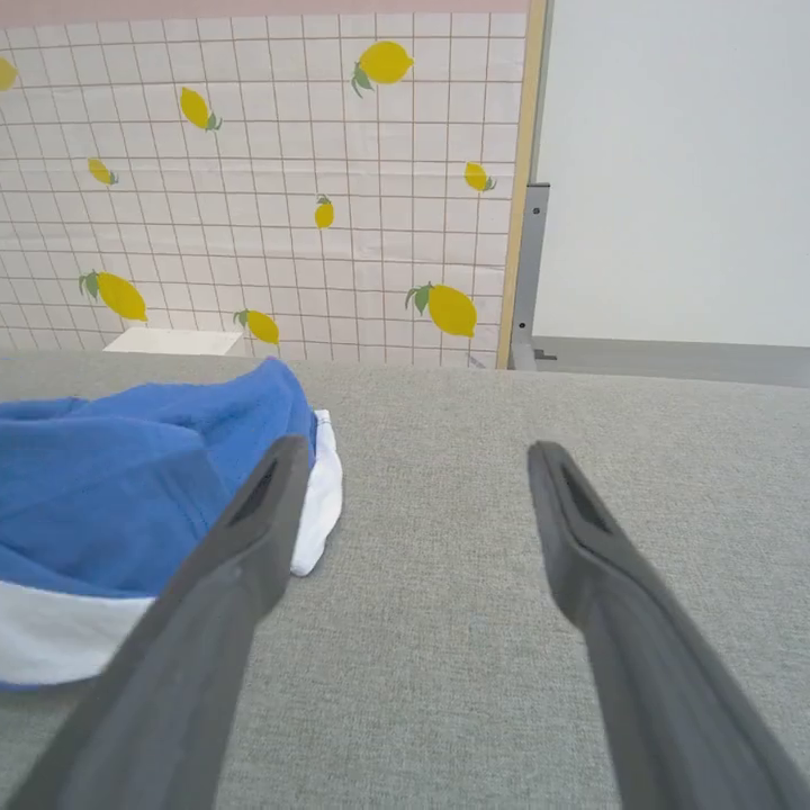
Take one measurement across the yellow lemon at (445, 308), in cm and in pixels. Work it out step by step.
True span: about 12.3 cm
Opposite edges: (409, 290), (475, 323)
Apparent span = sqrt((475 - 409)^2 + (323 - 290)^2) = 74 px
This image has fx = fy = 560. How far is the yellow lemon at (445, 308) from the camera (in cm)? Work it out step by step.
Depth = focal length * true span / apparent span = 560 * 12.3 / 74 = 93.1 cm
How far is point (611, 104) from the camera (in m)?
0.890
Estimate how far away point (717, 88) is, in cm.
85.7
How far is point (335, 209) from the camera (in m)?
0.870
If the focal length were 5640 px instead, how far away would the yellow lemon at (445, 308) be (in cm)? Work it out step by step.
Depth = focal length * true span / apparent span = 5640 * 12.3 / 74 = 937.5 cm
